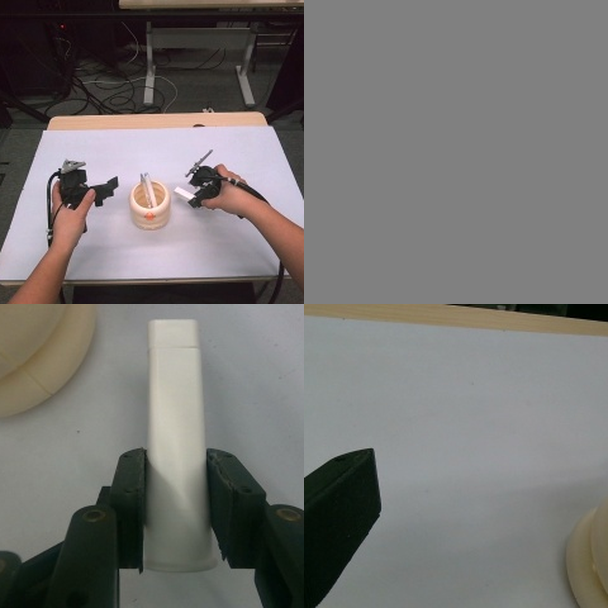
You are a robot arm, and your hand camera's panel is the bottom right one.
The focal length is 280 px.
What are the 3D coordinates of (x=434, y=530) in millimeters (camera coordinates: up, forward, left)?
(-51, 193, 15)

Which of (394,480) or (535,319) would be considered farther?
(535,319)

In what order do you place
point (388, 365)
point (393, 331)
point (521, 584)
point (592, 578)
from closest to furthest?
point (592, 578) < point (521, 584) < point (388, 365) < point (393, 331)

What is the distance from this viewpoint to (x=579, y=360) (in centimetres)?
36.5

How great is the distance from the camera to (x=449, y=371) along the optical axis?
0.977ft

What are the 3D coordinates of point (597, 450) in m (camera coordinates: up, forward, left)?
(0.006, 0.267, -0.146)

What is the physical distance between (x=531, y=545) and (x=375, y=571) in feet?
0.346

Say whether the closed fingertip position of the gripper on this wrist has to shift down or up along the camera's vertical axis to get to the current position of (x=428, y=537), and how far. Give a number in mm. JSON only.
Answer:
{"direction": "down", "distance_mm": 53}

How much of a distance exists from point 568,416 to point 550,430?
1.44 inches

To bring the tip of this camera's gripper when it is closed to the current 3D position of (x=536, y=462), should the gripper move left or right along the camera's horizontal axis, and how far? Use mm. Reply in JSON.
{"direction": "right", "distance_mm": 48}

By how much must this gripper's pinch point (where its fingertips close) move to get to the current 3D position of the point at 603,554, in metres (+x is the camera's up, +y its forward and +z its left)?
(-0.053, 0.035, -0.057)

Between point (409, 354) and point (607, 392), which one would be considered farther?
point (607, 392)

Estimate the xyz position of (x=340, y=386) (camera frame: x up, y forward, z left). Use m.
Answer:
(0.061, 0.257, 0.101)

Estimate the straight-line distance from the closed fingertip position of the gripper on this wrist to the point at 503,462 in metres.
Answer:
0.129

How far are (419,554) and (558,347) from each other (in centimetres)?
33.5

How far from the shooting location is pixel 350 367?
0.274 m

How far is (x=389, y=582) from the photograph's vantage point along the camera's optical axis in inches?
6.68

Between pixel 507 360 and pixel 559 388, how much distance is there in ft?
0.236

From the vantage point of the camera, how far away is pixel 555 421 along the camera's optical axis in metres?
0.282

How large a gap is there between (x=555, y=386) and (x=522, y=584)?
231 mm

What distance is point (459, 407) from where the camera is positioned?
0.880 feet

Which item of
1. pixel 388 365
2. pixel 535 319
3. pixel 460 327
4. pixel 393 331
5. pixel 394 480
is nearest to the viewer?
pixel 394 480

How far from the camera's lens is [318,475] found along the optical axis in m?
0.077

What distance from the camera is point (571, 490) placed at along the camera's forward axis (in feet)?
0.759

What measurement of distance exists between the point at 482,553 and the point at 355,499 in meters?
0.129

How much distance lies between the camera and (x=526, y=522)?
0.677 feet

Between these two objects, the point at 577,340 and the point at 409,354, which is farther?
the point at 577,340
